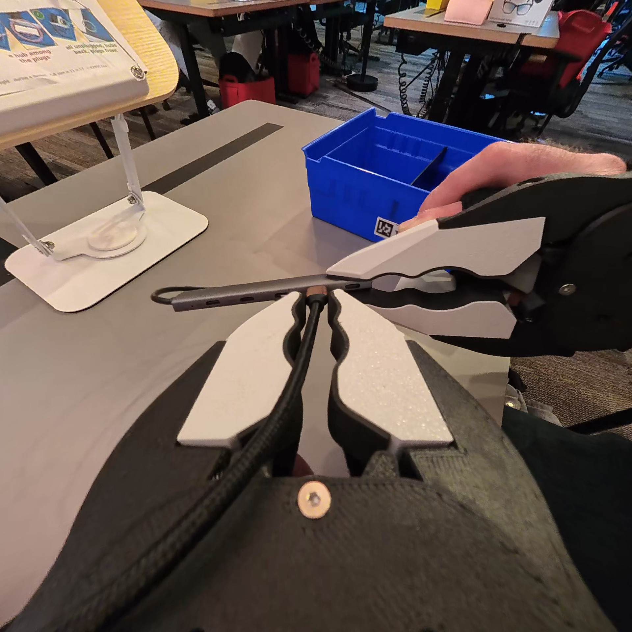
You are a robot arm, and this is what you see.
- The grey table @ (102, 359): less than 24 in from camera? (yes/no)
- yes
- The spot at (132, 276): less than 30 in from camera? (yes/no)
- yes
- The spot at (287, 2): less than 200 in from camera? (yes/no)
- yes
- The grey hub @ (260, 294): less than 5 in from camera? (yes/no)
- no
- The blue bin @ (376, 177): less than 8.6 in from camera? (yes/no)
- no
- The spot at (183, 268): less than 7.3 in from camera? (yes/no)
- no
